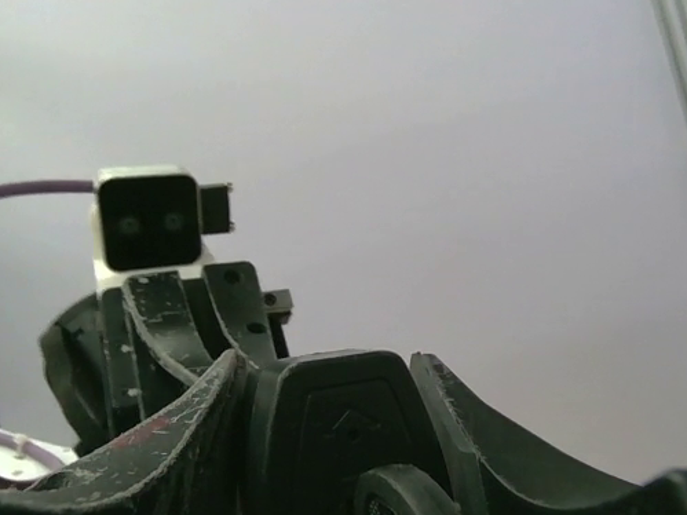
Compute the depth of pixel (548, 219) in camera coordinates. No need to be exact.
Close to 74 cm.
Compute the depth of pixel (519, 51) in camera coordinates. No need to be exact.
Close to 73 cm.
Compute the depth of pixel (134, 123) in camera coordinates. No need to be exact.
Close to 69 cm.
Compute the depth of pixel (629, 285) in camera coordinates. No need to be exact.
Close to 75 cm.
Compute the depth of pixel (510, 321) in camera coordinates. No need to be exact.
Close to 73 cm.
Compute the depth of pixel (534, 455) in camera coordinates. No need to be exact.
Close to 8 cm.
